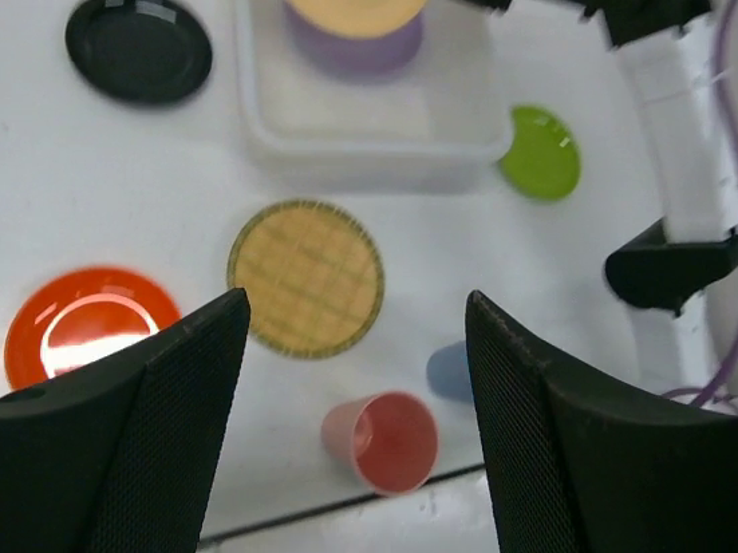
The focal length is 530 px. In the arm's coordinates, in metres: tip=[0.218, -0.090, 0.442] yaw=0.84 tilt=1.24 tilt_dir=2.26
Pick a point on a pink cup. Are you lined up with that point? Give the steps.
Pink cup: pixel (382, 434)
Going straight down, the gripper lands at: (199, 381)
Error right in the picture ≈ 0.180 m
Error up in the picture ≈ -0.049 m
Picture right, in the arm's axes = (cos(yaw), sin(yaw)) = (cos(0.84), sin(0.84)) = (0.667, 0.745)
Picture up, in the arm's axes = (-sin(yaw), cos(yaw)) = (-0.745, 0.667)
Move = error right × picture right + error up × picture up = 0.180 × (0.667, 0.745) + (-0.049) × (-0.745, 0.667) = (0.157, 0.101) m
Target = tip + move = (0.218, -0.090) + (0.157, 0.101) = (0.375, 0.011) m
Distance to move = √(0.157² + 0.101²) = 0.187 m
Lined up (within 0.02 m)? 0.187 ≥ 0.02, so no
